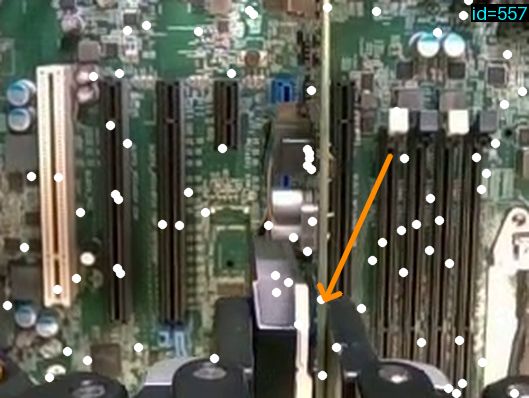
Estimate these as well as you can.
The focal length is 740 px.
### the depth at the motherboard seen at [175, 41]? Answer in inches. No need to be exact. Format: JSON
{"result_in": 10}

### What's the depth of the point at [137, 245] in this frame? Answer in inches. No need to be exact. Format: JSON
{"result_in": 11}

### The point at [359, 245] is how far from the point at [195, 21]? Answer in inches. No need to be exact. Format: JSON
{"result_in": 4}

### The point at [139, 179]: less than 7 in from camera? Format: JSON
{"result": false}

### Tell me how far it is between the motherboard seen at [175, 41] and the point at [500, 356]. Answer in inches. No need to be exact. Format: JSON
{"result_in": 7}

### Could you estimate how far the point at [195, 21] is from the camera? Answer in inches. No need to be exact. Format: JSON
{"result_in": 10}

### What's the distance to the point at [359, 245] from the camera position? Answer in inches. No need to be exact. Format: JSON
{"result_in": 11}

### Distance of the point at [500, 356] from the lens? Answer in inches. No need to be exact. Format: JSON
{"result_in": 11}

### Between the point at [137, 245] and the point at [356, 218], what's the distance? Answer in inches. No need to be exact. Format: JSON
{"result_in": 3}

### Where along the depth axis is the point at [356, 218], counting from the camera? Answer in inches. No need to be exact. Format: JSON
{"result_in": 11}

